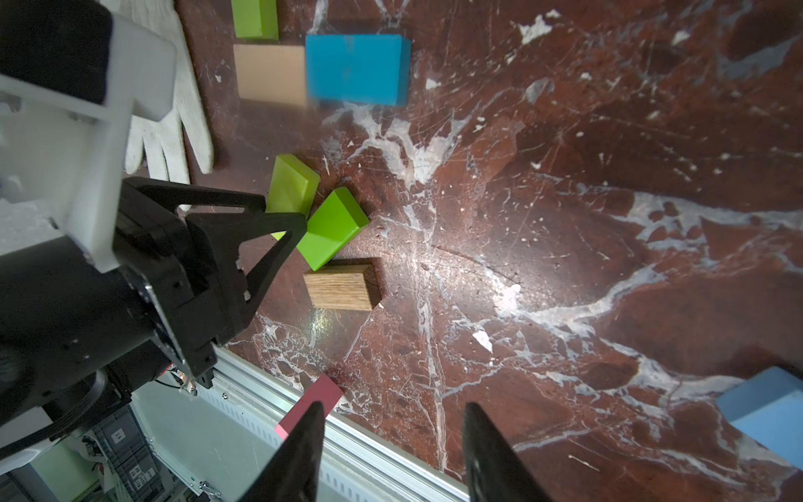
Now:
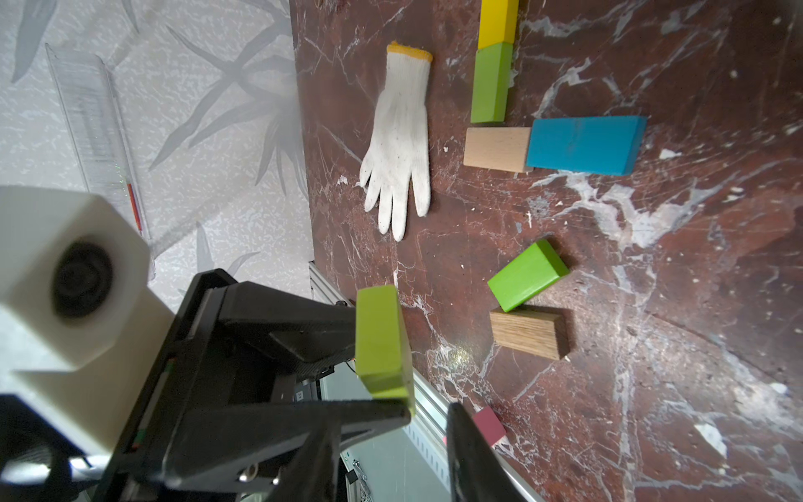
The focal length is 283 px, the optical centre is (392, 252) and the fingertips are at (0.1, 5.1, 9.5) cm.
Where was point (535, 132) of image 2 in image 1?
[309, 53]
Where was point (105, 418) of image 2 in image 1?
out of view
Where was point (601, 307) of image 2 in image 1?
[400, 249]
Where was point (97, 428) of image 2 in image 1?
out of view
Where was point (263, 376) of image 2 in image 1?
out of view
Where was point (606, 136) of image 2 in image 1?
[376, 58]
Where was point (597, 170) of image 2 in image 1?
[376, 99]
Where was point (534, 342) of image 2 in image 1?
[349, 297]
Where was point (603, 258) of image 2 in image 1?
[395, 199]
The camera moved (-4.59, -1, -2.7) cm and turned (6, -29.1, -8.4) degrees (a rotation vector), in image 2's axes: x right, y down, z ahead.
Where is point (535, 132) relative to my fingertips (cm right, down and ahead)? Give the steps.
Match in image 1: (309, 53)
Lens distortion: small
Corrected for the turn = (309, 53) rotated by (-6, 29.1, 8.4) degrees = (483, 94)
Disparity in x = 483 - 535 = -52 px
Pixels from centre = 483 - 392 = 91 px
Depth = (focal length × move right - pixels from centre × move ahead) / disparity = (283 × (-4.59) - 91 × (-2.7)) / (-52) = (-1298.97 - (-245.7)) / (-52) = -1053.27 / (-52) = 20.3 cm
Right of the camera ≈ 10.4 cm
Down from the camera ≈ -8.0 cm
From the fingertips = (right, down, depth) - fingertips = (10.4, -8.0, 20.3) - (0.1, 5.1, 9.5) = (10.3, -13.1, 10.8) cm
Would the fingertips close on that exact spot? no
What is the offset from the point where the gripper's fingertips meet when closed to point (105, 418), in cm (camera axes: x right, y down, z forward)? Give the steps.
Match in image 1: out of view, so can't triangulate
Depth by eye ≈ 9.6 cm
Right of the camera ≈ -9.8 cm
Down from the camera ≈ 5.3 cm
From the fingertips = (right, down, depth) - fingertips = (-9.8, 5.3, 9.6) - (0.1, 5.1, 9.5) = (-9.9, 0.2, 0.1) cm
Would the fingertips close on that exact spot? no
